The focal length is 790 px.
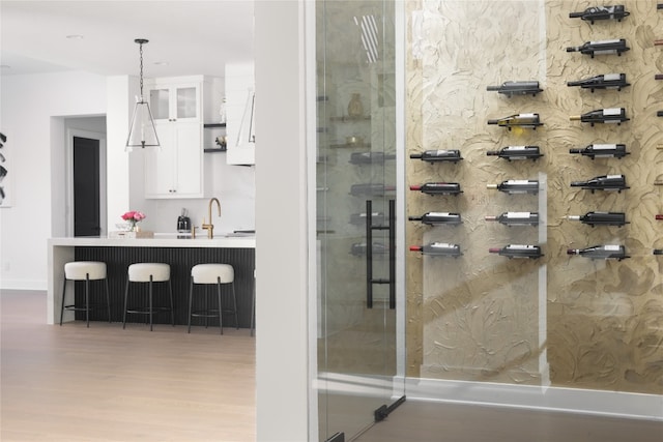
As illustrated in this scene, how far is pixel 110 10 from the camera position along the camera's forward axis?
23.2 feet

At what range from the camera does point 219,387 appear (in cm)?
527

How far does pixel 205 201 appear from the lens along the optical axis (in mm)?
10719

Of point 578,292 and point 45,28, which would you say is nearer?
point 578,292

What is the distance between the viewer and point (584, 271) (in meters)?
3.36

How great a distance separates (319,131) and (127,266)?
5155 millimetres

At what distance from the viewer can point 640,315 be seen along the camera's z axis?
3.28 meters

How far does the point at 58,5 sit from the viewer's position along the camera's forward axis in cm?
687

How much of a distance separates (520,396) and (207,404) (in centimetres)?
215

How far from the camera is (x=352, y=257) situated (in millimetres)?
3885

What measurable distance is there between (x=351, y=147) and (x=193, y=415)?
73.2 inches

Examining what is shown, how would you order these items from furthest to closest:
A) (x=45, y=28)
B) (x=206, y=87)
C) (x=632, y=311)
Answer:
(x=206, y=87), (x=45, y=28), (x=632, y=311)

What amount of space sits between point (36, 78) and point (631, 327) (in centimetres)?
997

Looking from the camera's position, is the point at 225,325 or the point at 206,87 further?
the point at 206,87

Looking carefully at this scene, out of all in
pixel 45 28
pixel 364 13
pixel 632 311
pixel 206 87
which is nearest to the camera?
pixel 632 311

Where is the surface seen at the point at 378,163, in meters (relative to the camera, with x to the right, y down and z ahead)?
(0.24, -0.29, 4.00)

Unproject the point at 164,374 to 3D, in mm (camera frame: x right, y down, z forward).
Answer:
(-1205, 1104, 5695)

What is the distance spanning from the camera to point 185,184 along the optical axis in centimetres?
1047

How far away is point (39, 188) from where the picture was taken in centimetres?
1124

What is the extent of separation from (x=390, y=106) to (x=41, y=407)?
2774 mm

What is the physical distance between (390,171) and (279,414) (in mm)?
1298

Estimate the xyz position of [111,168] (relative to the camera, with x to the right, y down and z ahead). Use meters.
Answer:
(-2.92, -0.70, 10.49)

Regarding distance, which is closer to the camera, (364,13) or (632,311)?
(632,311)
